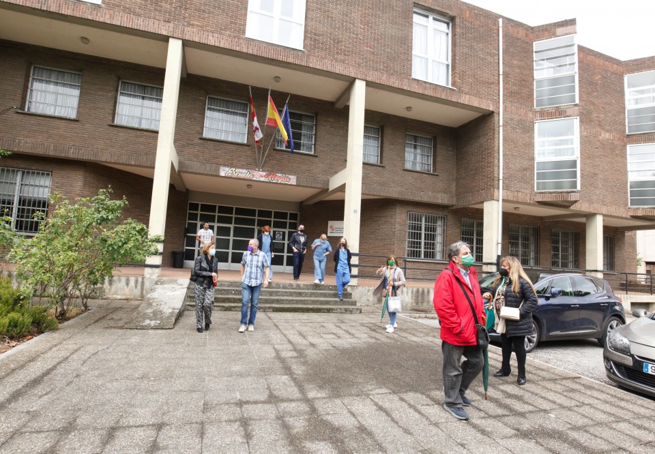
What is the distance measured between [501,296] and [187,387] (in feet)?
13.9

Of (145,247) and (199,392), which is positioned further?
(145,247)

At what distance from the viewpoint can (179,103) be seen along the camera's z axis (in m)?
12.2

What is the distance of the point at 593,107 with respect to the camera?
50.4 ft

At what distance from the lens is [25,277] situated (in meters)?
6.14

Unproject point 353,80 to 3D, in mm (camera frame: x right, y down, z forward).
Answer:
(905, -5176, 12008)

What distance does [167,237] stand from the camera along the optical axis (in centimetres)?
1368

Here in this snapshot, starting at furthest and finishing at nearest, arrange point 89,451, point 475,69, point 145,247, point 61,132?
1. point 475,69
2. point 61,132
3. point 145,247
4. point 89,451

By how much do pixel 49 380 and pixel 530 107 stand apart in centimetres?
1744

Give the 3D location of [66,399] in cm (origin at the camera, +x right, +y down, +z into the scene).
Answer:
(-260, 171, 338)

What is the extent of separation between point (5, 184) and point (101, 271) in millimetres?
7221

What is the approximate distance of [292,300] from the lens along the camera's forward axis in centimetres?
936

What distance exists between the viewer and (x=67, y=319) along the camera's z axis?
22.0ft

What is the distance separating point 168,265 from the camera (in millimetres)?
13852

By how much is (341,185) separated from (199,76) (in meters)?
6.60

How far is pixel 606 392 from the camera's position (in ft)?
14.6

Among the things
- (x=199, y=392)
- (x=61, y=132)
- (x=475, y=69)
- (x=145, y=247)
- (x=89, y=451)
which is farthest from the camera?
(x=475, y=69)

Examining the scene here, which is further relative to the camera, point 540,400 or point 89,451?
point 540,400

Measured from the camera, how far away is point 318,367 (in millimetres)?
4730

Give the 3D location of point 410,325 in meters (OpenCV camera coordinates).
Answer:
(2.04, 2.43, 8.35)

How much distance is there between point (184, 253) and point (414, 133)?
1131 centimetres

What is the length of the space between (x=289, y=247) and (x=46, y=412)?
13053 millimetres

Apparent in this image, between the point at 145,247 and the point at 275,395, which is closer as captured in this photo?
the point at 275,395
